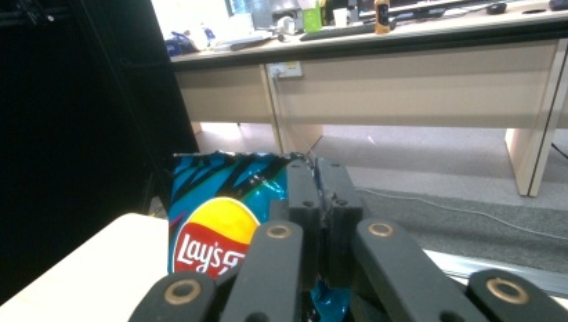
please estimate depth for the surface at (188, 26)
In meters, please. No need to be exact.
I'd say 1.7 m.

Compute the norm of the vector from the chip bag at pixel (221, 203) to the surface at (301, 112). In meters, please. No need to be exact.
Close to 1.4 m.

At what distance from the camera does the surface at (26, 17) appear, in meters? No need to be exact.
Depth: 1.0 m.

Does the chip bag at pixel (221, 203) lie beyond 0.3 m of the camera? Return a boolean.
False

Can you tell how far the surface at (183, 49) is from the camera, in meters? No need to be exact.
Somewhere near 1.7 m.

